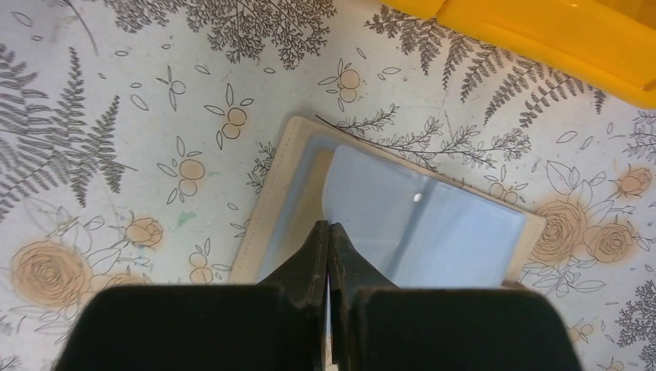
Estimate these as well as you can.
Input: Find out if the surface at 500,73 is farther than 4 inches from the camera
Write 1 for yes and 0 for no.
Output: 1
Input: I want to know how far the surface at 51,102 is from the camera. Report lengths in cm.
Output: About 16.1 centimetres.
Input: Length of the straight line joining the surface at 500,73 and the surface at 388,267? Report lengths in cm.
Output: roughly 12.2 centimetres
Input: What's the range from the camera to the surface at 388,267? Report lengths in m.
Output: Around 0.192 metres.
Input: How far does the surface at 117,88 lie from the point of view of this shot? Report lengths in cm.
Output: I'd estimate 16.2 centimetres.
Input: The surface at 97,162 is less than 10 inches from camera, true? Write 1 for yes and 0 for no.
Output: 1
